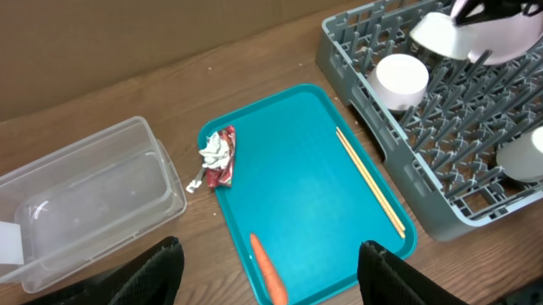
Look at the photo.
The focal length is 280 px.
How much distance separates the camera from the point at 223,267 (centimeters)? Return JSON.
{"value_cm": 50.0}

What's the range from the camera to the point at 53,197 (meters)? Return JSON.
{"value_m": 0.575}

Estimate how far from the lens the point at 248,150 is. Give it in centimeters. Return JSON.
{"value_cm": 59.6}

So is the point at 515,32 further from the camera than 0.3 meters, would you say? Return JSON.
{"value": true}

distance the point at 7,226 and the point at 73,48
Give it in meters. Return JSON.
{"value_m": 0.378}

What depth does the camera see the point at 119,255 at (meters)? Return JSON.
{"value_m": 0.521}

